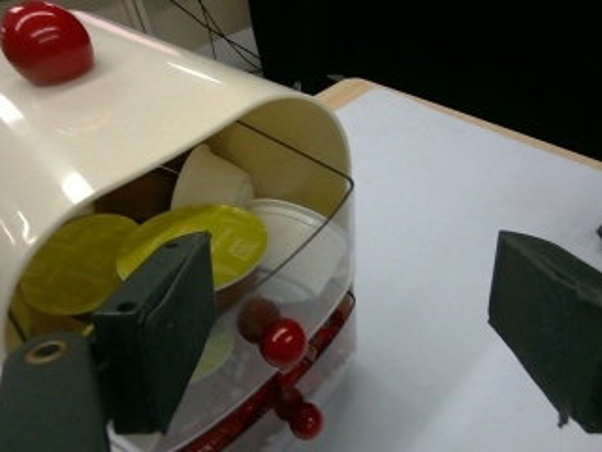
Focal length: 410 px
Going straight from the surface at x=332, y=430 to the surface at x=313, y=358 covers 80 mm.
Along the camera's viewing axis, the surface at x=313, y=358 is 204 mm out.
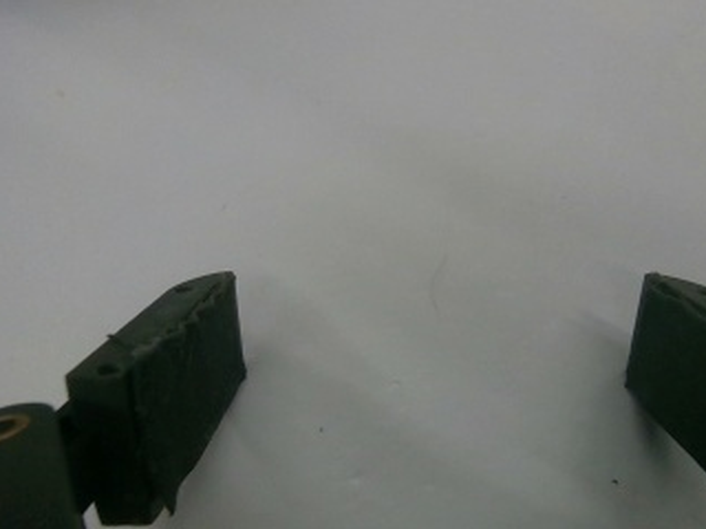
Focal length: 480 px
Going straight from the surface at x=561, y=102 to the surface at x=259, y=232 covers 95 mm.
Along the camera's viewing axis, the surface at x=378, y=505 is 93 mm out.
